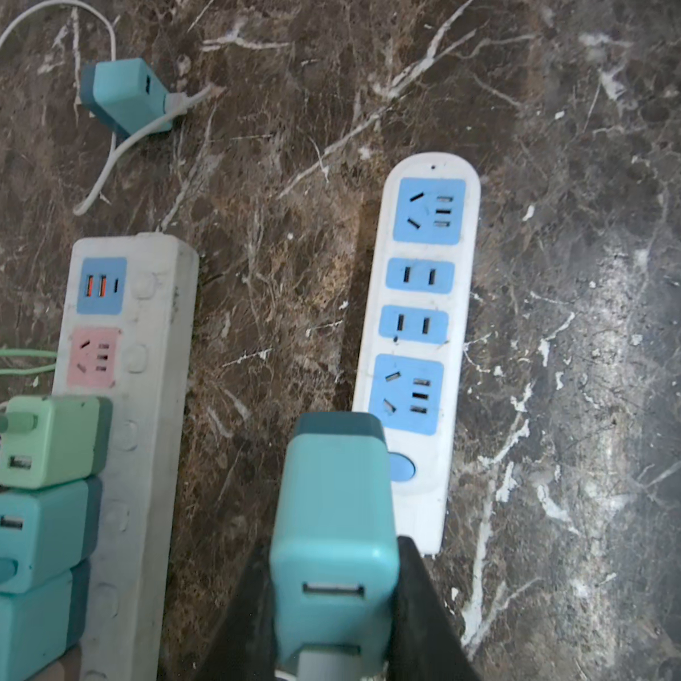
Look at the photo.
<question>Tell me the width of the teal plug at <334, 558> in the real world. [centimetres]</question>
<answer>2.4 centimetres</answer>
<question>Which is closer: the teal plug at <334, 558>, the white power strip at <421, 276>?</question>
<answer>the teal plug</answer>
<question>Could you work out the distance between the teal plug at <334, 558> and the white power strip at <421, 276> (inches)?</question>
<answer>5.9 inches</answer>
